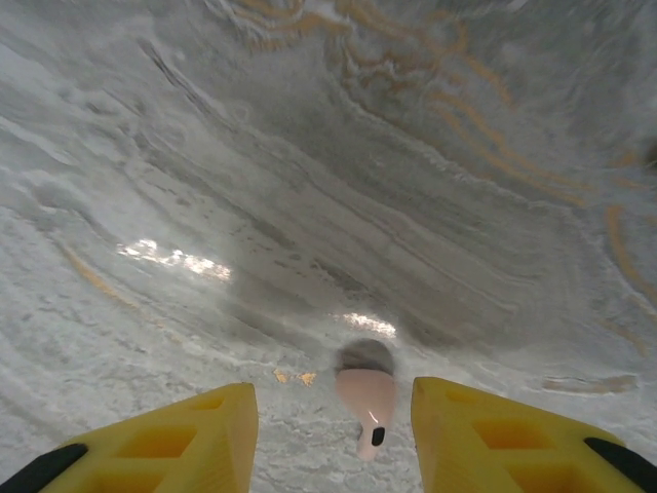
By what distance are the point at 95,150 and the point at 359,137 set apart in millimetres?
62

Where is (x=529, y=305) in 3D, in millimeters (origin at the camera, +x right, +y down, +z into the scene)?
(50, 15, 101)

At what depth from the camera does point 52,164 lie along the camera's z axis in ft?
0.313

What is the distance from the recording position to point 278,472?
0.126 metres

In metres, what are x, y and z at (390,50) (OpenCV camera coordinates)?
(0.012, -0.040, 0.083)

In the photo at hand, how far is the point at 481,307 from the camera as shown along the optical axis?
0.102m

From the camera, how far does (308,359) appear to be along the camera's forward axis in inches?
4.35

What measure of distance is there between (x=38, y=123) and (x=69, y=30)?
23mm

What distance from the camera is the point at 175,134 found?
0.299ft

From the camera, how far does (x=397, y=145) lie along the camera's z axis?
3.52 inches

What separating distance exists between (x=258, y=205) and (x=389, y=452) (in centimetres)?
8.4

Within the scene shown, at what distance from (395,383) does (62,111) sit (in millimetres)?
107

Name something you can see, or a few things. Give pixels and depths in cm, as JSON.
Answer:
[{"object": "loose bud", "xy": [366, 399], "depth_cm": 10.2}]

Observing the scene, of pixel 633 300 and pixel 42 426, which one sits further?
pixel 42 426

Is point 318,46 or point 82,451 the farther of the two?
point 318,46

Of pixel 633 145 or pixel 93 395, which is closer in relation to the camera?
pixel 633 145

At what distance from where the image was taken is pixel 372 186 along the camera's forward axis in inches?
3.66

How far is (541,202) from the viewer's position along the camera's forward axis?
3.62 inches
